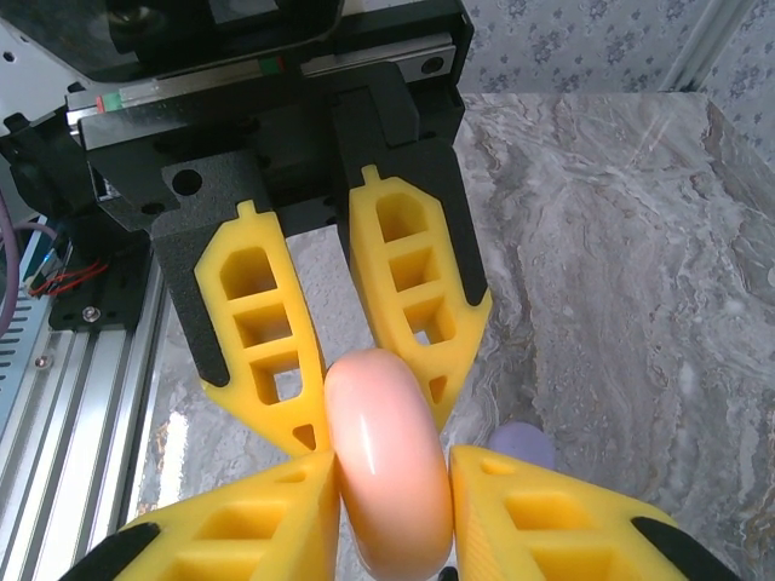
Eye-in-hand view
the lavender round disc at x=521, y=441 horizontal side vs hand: Right.
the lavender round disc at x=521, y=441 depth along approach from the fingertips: 200 millimeters.
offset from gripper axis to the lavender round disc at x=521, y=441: Right 98 millimeters, then down 179 millimeters.
